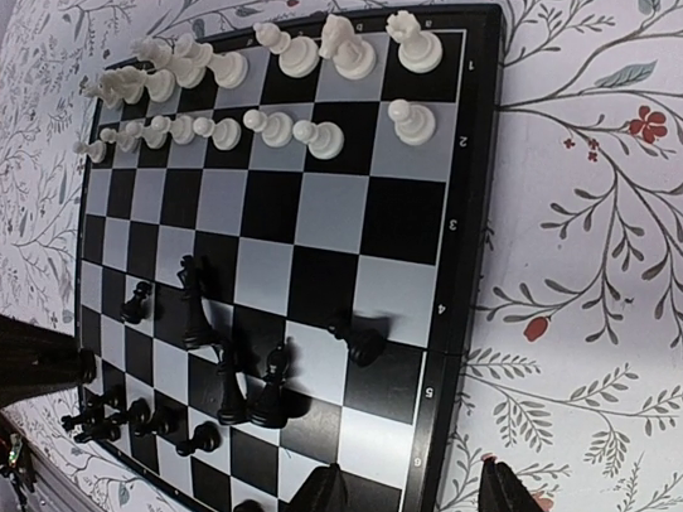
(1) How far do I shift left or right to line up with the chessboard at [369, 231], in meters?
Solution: left: 0.014
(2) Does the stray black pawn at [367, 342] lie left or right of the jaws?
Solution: left
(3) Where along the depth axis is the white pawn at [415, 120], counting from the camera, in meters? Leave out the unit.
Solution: 0.151
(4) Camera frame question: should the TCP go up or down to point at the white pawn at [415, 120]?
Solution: up
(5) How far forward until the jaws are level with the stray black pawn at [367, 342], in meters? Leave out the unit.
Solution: 0.068
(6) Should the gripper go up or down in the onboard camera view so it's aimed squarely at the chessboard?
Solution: up
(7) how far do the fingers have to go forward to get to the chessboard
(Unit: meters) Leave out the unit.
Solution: 0.096
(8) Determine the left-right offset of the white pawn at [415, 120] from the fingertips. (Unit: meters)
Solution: right: 0.003
